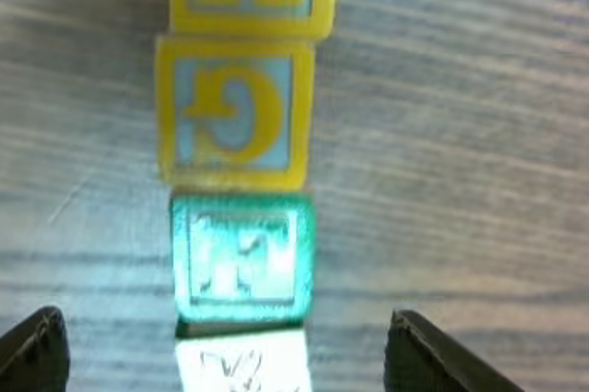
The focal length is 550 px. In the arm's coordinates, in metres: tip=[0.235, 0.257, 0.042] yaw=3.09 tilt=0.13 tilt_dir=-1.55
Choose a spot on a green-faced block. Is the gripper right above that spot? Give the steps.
Green-faced block: at (241, 234)
Where the gripper would land: (224, 276)
Error right in the image ~ 0.003 m
Error up in the image ~ 0.010 m
Image right, in the arm's axes = (cos(yaw), sin(yaw)) = (cos(3.09), sin(3.09)) = (-0.999, 0.052)
Image up, in the arm's axes = (-sin(yaw), cos(yaw)) = (-0.052, -0.999)
Move = error right * image right + error up * image up = 0.003 * (-0.999, 0.052) + 0.010 * (-0.052, -0.999) = (-0.004, -0.010) m
New position = tip + move = (0.235, 0.257) + (-0.004, -0.010) = (0.231, 0.247) m
Length of the move = sqrt((-0.004)**2 + (-0.010)**2) = 0.011 m
Lined up (within 0.02 m)? 0.011 < 0.02, so yes
